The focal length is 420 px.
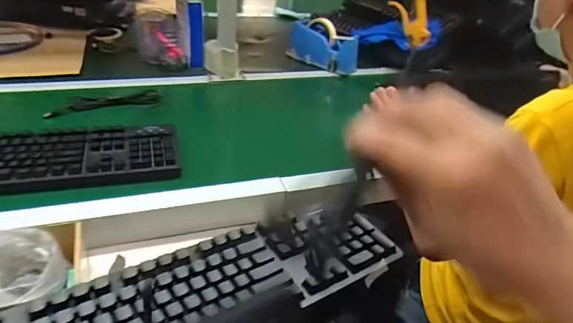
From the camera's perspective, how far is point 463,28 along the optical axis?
1146 millimetres

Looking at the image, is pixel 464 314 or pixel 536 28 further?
pixel 464 314

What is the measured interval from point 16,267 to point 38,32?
0.86 m

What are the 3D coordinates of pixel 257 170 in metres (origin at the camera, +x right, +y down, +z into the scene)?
(-0.084, 0.024, 1.192)

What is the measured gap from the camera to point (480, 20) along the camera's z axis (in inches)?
43.90

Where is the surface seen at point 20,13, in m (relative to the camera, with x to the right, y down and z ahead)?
(-0.914, -0.507, 1.429)

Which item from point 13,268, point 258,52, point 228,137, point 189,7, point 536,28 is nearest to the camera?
point 13,268

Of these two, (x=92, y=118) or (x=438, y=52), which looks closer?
(x=92, y=118)

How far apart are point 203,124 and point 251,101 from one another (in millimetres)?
147

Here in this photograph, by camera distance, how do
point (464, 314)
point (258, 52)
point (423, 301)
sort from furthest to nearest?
point (258, 52)
point (423, 301)
point (464, 314)

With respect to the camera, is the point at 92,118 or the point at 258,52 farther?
the point at 258,52

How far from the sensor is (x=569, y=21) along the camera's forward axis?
553mm

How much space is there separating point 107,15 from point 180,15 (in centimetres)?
33.9

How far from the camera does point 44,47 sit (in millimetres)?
1102

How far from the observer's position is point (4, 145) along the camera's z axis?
677 millimetres

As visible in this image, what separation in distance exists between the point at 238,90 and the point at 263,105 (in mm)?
79

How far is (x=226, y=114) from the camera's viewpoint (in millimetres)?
1147

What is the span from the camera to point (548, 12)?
57.8cm

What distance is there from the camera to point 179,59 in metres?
1.05

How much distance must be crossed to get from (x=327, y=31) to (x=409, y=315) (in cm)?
72.9

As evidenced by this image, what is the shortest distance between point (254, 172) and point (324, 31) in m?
0.43

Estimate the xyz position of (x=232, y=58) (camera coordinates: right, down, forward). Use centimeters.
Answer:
(-13.4, -25.2, 102.2)

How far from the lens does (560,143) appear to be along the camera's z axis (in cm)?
47.4
